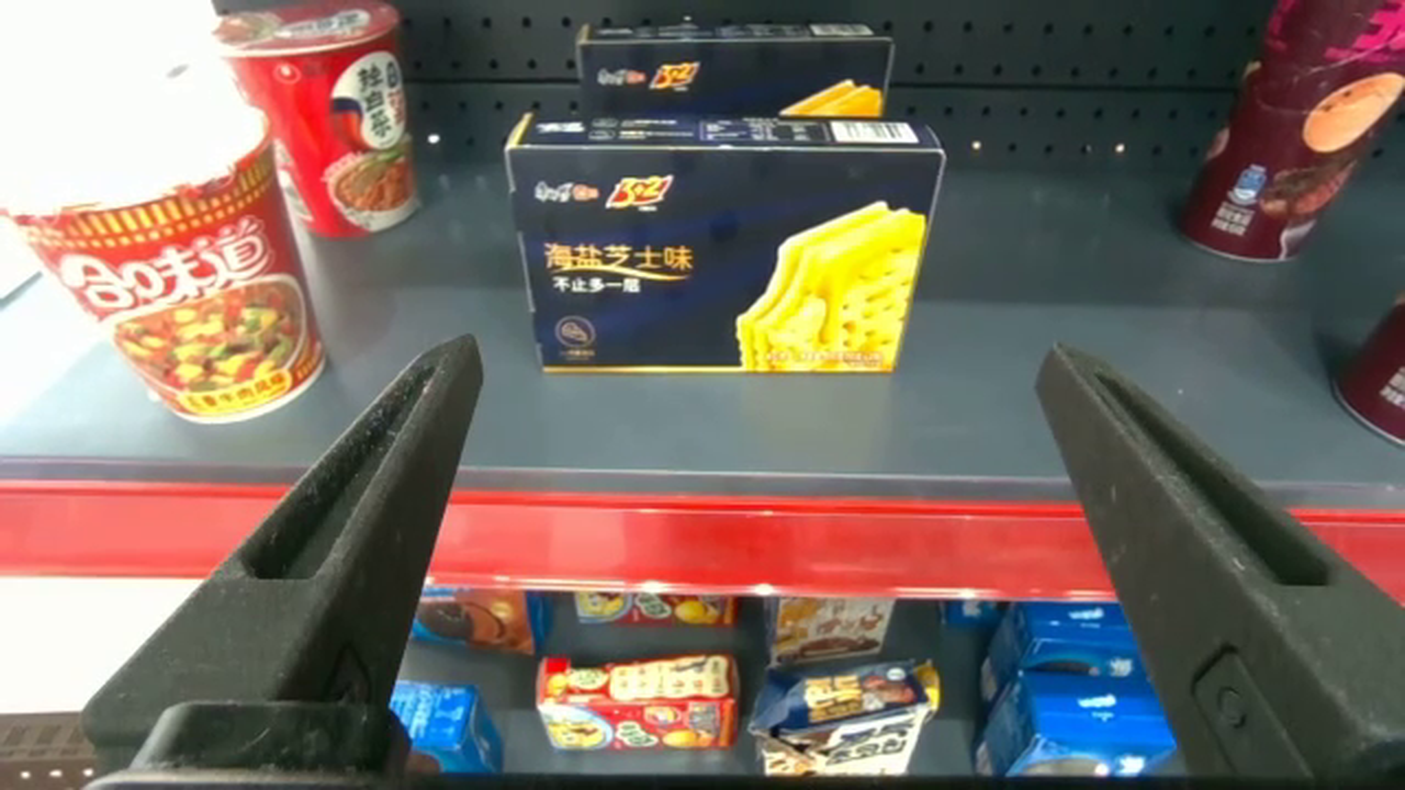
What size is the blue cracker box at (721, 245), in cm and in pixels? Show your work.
True size ~ 15.7 cm
Edges: (520, 243), (922, 247)
Apparent size = sqrt((922 - 520)**2 + (247 - 243)**2) = 402 px
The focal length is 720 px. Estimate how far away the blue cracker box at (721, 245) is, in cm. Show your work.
Distance = focal length * true size / apparent size = 720 * 15.7 / 402 = 28.1 cm
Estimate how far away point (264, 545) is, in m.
0.081
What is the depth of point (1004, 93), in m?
0.476
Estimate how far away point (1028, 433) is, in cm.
28.8
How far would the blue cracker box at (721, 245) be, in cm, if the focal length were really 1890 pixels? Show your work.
Distance = focal length * true size / apparent size = 1890 * 15.7 / 402 = 73.8 cm
